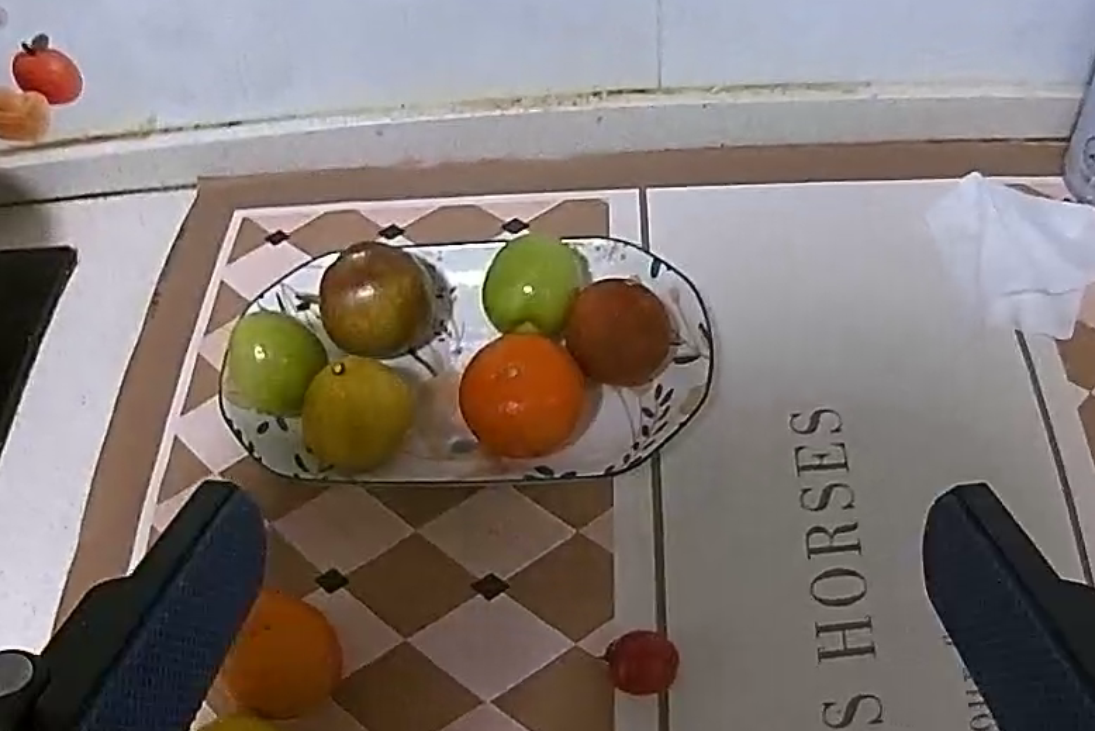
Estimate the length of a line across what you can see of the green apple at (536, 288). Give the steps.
Actual size ≈ 4.8 cm
Edges: (492, 264), (568, 306)
Size in pixels = sqrt((568 - 492)^2 + (306 - 264)^2) = 87 px
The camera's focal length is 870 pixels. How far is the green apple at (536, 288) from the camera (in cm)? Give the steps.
Distance = focal length * actual size / size in pixels = 870 * 4.8 / 87 = 48.0 cm
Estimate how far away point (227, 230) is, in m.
0.583
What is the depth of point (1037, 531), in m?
0.399
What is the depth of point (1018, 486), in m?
0.417
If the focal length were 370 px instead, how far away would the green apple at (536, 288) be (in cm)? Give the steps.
Distance = focal length * actual size / size in pixels = 370 * 4.8 / 87 = 20.4 cm
